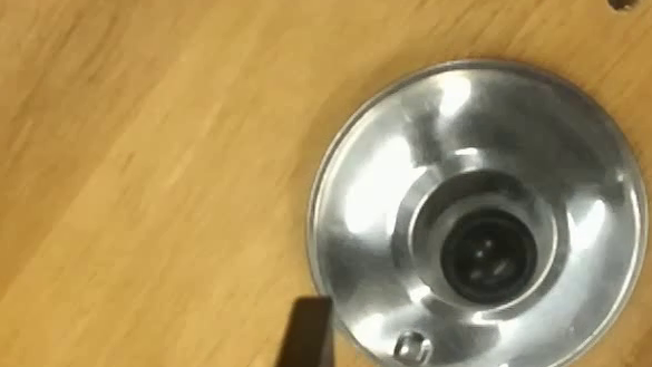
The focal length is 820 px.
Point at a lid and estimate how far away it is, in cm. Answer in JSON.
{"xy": [476, 224], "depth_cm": 20.8}
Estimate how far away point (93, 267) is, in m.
0.233
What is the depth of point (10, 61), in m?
0.220
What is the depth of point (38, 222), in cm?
22.9
